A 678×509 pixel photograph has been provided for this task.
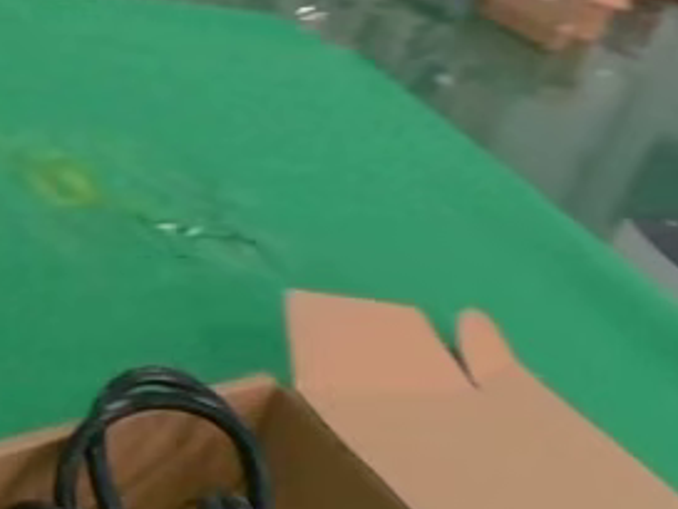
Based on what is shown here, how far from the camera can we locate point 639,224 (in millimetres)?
2370

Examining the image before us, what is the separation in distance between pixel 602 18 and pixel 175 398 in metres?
5.194

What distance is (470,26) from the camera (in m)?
4.712

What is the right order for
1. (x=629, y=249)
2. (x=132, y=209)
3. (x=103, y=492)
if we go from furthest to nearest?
(x=629, y=249)
(x=132, y=209)
(x=103, y=492)

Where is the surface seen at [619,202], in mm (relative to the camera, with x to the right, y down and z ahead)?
(977, -183, 3346)

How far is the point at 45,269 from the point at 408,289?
22.2 centimetres

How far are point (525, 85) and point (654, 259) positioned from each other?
2.048m

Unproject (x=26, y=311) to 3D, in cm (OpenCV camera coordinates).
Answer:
(-13.9, 2.5, 44.3)

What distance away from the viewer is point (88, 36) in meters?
0.733

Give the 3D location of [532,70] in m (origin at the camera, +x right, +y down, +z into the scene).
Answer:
(0.894, -0.850, 4.417)

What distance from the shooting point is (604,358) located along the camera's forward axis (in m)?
0.620

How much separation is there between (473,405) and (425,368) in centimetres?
3.7

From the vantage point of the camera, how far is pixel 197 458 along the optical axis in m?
0.368

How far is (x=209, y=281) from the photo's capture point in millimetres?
524

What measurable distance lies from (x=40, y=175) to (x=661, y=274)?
194.4cm

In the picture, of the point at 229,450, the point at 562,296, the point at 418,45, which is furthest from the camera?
the point at 418,45

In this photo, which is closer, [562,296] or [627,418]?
[627,418]

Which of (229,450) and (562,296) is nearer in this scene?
(229,450)

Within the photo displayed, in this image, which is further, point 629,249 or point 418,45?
point 418,45

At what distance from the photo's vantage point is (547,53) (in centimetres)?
476.8

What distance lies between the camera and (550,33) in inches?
194.85

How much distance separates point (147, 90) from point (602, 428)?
384 millimetres

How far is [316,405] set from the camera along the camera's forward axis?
0.379 meters
